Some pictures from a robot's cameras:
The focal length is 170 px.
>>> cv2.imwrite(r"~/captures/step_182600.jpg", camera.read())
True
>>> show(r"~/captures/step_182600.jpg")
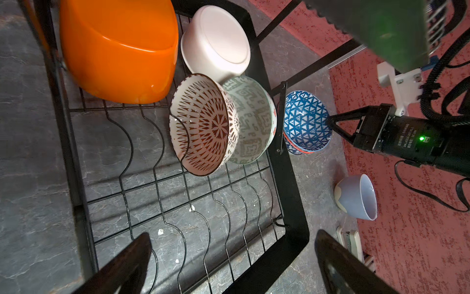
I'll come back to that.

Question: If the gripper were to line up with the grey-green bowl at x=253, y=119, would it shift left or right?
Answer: Right, judging by the image.

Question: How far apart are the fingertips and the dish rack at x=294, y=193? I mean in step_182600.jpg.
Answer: I'd put it at 0.23 metres.

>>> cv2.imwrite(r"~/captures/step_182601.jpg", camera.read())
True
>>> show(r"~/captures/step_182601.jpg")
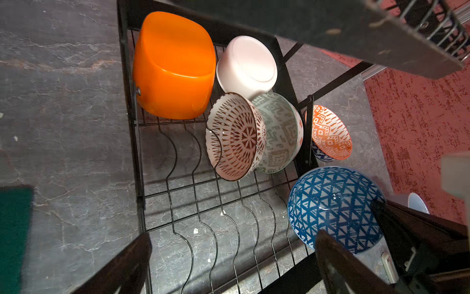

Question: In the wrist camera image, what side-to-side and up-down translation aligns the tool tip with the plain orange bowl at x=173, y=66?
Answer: Correction is 0.06 metres left and 0.08 metres up.

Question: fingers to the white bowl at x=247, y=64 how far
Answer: It's 0.25 metres.

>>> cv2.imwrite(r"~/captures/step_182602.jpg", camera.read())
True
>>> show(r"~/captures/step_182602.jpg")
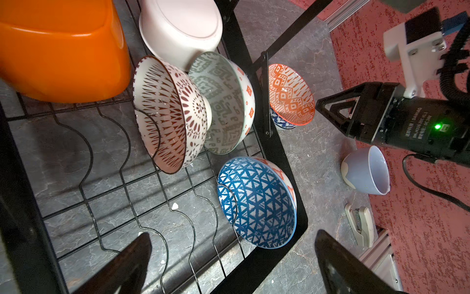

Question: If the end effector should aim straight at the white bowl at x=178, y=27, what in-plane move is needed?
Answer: 0.06 metres left and 0.12 metres up in the gripper's frame.

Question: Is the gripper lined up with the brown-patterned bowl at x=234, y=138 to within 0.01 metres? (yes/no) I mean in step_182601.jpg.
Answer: no

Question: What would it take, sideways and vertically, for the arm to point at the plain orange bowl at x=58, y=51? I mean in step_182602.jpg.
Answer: The move is 0.13 metres left and 0.09 metres up.

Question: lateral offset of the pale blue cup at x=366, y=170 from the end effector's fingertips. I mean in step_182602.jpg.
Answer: Estimate: 0.33 metres right.

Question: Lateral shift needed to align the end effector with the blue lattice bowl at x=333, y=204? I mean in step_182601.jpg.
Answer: Estimate: 0.15 metres right.

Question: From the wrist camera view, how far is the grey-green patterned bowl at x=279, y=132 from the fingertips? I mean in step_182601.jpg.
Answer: I'd put it at 0.23 metres.

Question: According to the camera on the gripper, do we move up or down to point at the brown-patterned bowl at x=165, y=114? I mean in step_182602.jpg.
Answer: It has to go up to point at the brown-patterned bowl at x=165, y=114.

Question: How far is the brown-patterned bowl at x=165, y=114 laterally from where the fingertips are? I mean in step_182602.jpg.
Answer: Estimate: 0.09 metres left.

